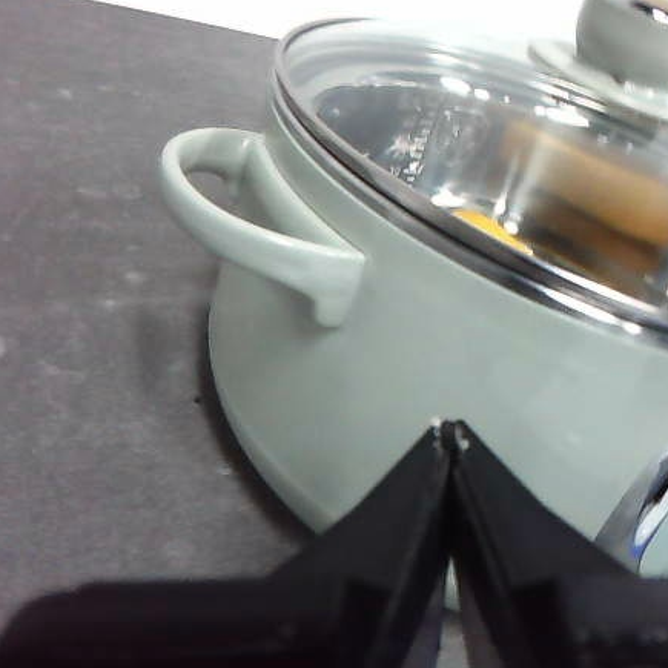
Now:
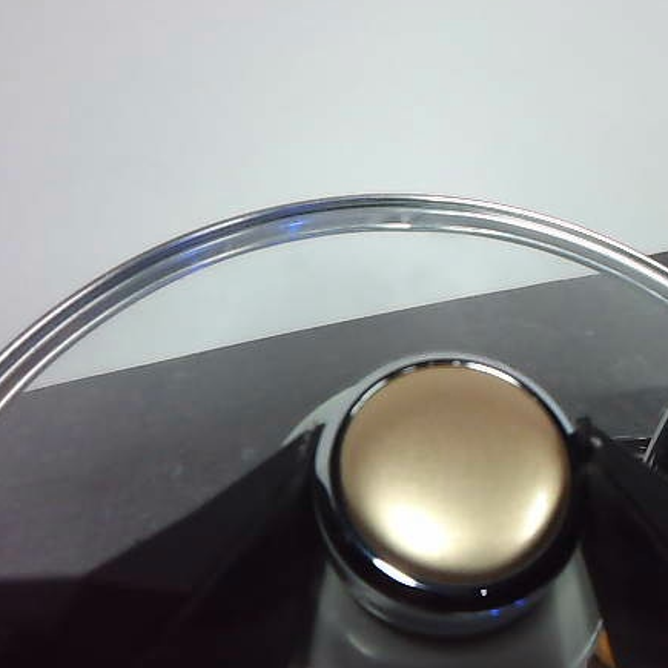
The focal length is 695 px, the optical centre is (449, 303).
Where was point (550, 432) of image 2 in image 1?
moved
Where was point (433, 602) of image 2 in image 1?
moved
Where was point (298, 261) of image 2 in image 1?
out of view
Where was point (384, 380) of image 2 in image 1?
moved
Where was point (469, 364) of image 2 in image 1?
moved
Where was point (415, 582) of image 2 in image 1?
moved
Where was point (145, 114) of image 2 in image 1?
out of view
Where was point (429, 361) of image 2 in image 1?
moved
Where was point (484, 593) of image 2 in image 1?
moved
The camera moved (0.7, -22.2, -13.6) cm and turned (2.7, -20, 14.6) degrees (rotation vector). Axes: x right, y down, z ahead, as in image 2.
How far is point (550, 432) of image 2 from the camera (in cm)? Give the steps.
Same point in image 1: it moved, so can't triangulate
Depth: about 11.0 cm
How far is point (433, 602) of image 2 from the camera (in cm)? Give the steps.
Same point in image 1: it moved, so can't triangulate
Depth: about 9.4 cm
